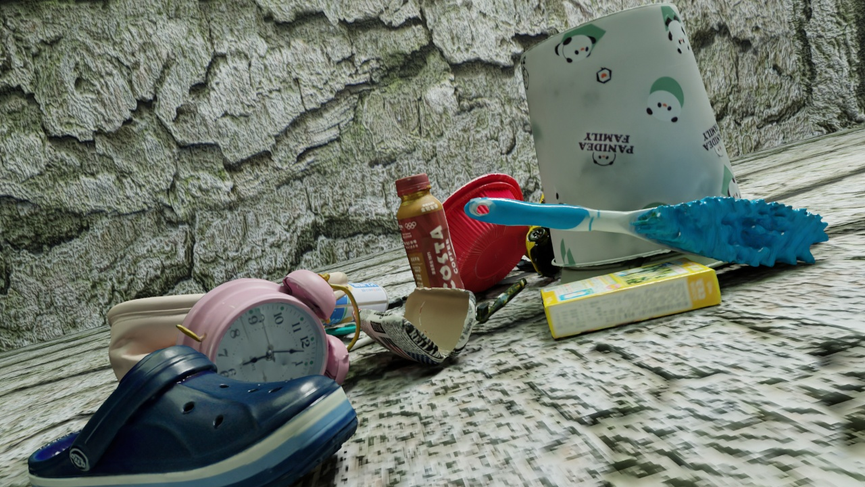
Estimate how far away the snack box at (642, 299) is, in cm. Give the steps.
Opposite edges: (545, 314), (717, 277)
Actual size parallel to the image plane ≈ 15.5 cm
Apparent size = √((717 - 545)² + (314 - 277)²) = 176 px
Focal length ≈ 620 px
Distance = focal length × actual size / apparent size = 620 × 15.5 / 176 = 54.6 cm
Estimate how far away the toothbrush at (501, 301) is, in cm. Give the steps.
Opposite edges: (476, 320), (525, 278)
Actual size parallel to the image plane ≈ 7.8 cm
Apparent size = √((525 - 476)² + (320 - 278)²) = 65 px
Distance = focal length × actual size / apparent size = 620 × 7.8 / 65 = 74.4 cm
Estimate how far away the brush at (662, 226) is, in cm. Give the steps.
Opposite edges: (470, 201), (828, 240)
Actual size parallel to the image plane ≈ 34.0 cm
Apparent size = √((828 - 470)² + (240 - 201)²) = 360 px
Distance = focal length × actual size / apparent size = 620 × 34.0 / 360 = 58.6 cm
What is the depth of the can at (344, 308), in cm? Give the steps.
Opposite edges: (325, 324), (388, 303)
Actual size parallel to the image plane ≈ 8.8 cm
Apparent size = √((388 - 325)² + (324 - 303)²) = 66 px
Distance = focal length × actual size / apparent size = 620 × 8.8 / 66 = 82.7 cm
